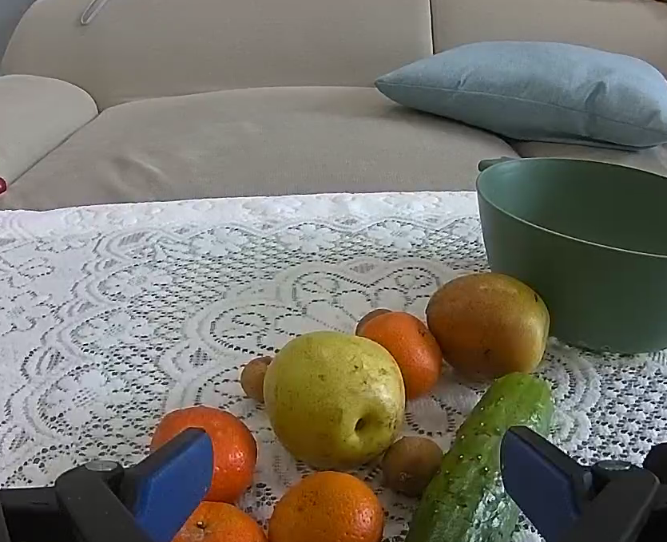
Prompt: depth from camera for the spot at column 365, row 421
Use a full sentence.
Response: The camera is separated from the spot at column 365, row 421 by 9.7 inches.

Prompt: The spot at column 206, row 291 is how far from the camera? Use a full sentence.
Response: The spot at column 206, row 291 sits 16.8 inches from the camera.

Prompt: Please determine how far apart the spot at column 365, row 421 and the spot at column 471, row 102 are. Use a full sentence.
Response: distance from the spot at column 365, row 421 to the spot at column 471, row 102 is roughly 27.1 inches

